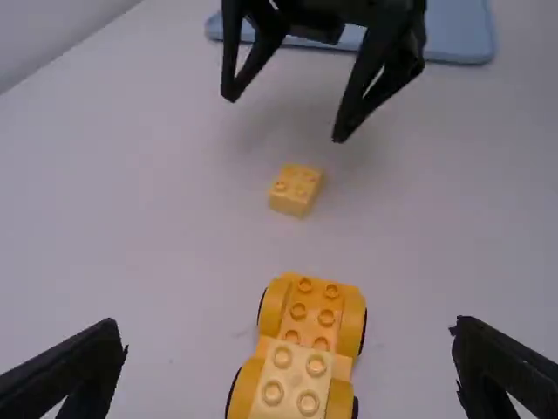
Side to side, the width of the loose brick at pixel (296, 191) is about 3 cm.
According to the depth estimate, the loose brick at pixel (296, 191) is 26 cm from the camera.
